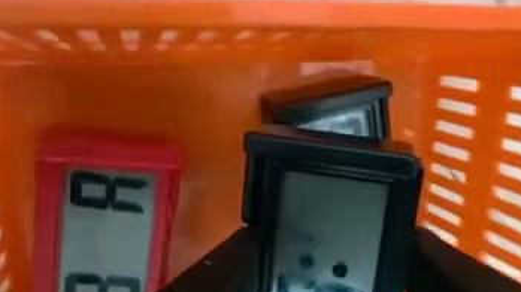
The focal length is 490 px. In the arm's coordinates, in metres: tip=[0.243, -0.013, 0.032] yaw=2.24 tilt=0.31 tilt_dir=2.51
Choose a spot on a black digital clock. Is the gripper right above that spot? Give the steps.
Black digital clock: pixel (321, 274)
Where the gripper would land: (331, 247)
Gap right in the picture ≈ -0.005 m
Gap up in the picture ≈ -0.002 m
Picture right, in the arm's axes = (cos(yaw), sin(yaw)) = (cos(2.24), sin(2.24)) = (-0.620, 0.784)
Picture up, in the arm's axes = (-sin(yaw), cos(yaw)) = (-0.784, -0.620)
Move = gap right × picture right + gap up × picture up = -0.005 × (-0.620, 0.784) + (-0.002) × (-0.784, -0.620) = (0.005, -0.003) m
Target = tip + move = (0.243, -0.013) + (0.005, -0.003) = (0.248, -0.016) m
Distance to move = √(0.005² + (-0.003)²) = 0.006 m
Lined up (within 0.02 m)? 0.006 < 0.02, so yes
